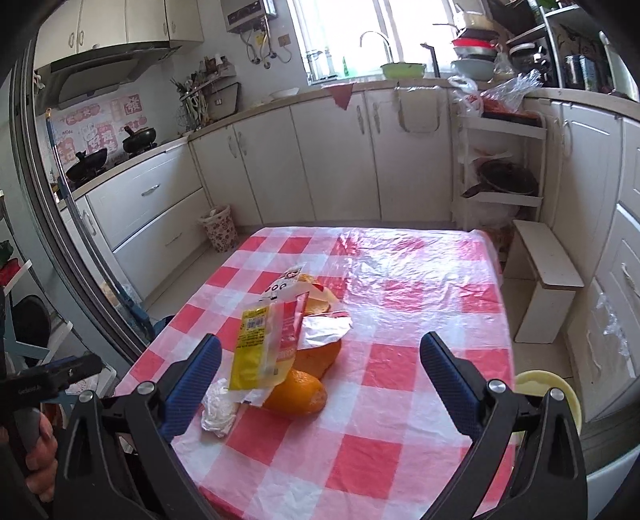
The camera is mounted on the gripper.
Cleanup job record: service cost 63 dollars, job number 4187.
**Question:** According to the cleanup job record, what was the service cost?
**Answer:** 63 dollars

**Question:** does the spot at pixel (390, 135) sit closer to the lens than the spot at pixel (371, 393) does
Answer in JSON.
**Answer:** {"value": false}

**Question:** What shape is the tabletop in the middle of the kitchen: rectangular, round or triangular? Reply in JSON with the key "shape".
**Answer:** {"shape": "rectangular"}

**Question:** the spot at pixel (370, 192) further than 100 in from cam
Answer in JSON.
**Answer:** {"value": false}

**Question:** depth from camera for the patterned wastebasket at (219, 228)
Use inches. Answer in JSON.
**Answer:** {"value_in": 56.2}

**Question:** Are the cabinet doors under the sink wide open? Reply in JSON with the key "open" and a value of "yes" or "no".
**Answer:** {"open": "no"}

**Question:** Camera-to-spot at pixel (237, 311) range, in inches? Answer in JSON.
**Answer:** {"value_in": 14.4}

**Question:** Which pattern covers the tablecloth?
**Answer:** Checkered (gingham)

